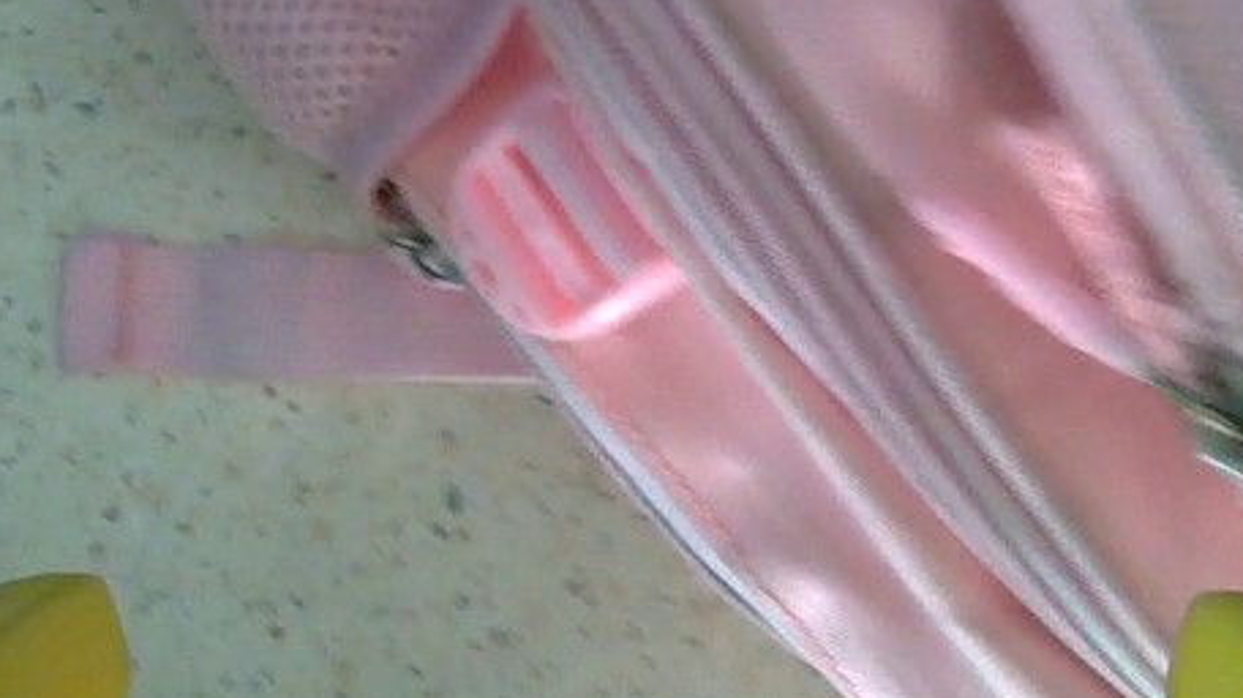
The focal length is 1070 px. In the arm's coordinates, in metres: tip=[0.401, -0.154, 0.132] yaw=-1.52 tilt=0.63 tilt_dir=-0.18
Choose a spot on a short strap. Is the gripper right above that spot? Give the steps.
Short strap: at (154, 309)
Going straight down, the gripper lands at: (546, 508)
Error right in the picture ≈ -0.076 m
Error up in the picture ≈ 0.039 m
Picture right, in the arm's axes = (cos(yaw), sin(yaw)) = (cos(-1.52), sin(-1.52)) = (0.051, -0.999)
Picture up, in the arm's axes = (-sin(yaw), cos(yaw)) = (0.999, 0.051)
Move = error right * picture right + error up * picture up = -0.076 * (0.051, -0.999) + 0.039 * (0.999, 0.051) = (0.035, 0.078) m
Goal = tip + move = (0.401, -0.154) + (0.035, 0.078) = (0.436, -0.076) m
Length of the move = sqrt(0.035^2 + 0.078^2) = 0.085 m
Lined up (within 0.02 m)? 0.085 >= 0.02, so no
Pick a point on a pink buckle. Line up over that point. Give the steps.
Pink buckle: at (549, 235)
Going straight down, the gripper lands at: (546, 508)
Error right in the picture ≈ -0.005 m
Error up in the picture ≈ 0.044 m
Picture right, in the arm's axes = (cos(yaw), sin(yaw)) = (cos(-1.52), sin(-1.52)) = (0.051, -0.999)
Picture up, in the arm's axes = (-sin(yaw), cos(yaw)) = (0.999, 0.051)
Move = error right * picture right + error up * picture up = -0.005 * (0.051, -0.999) + 0.044 * (0.999, 0.051) = (0.044, 0.007) m
Goal = tip + move = (0.401, -0.154) + (0.044, 0.007) = (0.445, -0.147) m
Length of the move = sqrt(0.044^2 + 0.007^2) = 0.045 m
Lined up to begin with (within 0.02 m)? 0.045 >= 0.02, so no
